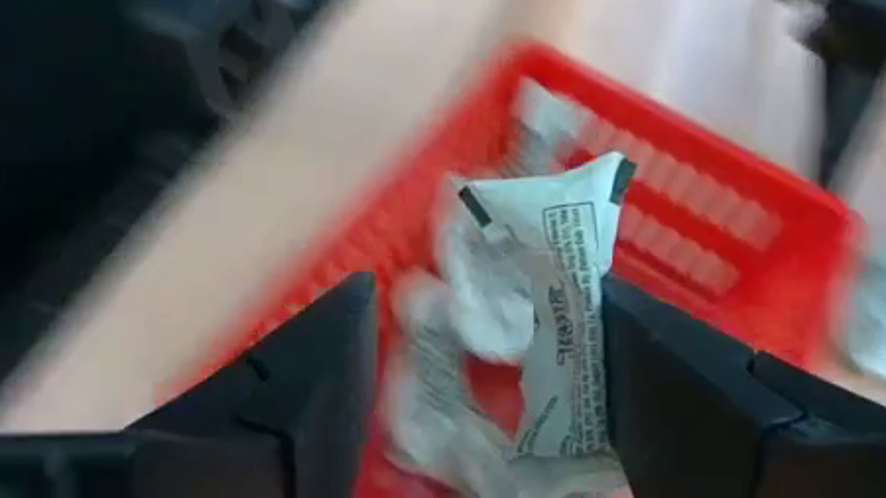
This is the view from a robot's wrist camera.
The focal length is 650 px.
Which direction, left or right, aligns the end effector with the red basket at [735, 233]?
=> right
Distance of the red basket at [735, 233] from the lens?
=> 19.7 centimeters
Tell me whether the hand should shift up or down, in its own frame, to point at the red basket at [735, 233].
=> down
